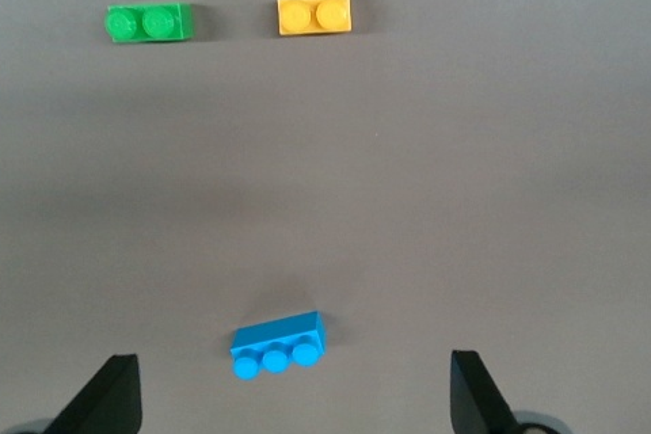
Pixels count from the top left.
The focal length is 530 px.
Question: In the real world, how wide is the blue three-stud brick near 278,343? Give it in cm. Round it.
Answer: Approximately 6 cm

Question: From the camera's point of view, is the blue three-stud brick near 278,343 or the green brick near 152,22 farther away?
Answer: The blue three-stud brick

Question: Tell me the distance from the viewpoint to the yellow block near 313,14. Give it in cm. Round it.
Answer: Approximately 46 cm

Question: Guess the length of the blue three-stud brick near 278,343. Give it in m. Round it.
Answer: Approximately 0.10 m

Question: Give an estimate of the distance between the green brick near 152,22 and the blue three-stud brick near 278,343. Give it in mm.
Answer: Approximately 341 mm

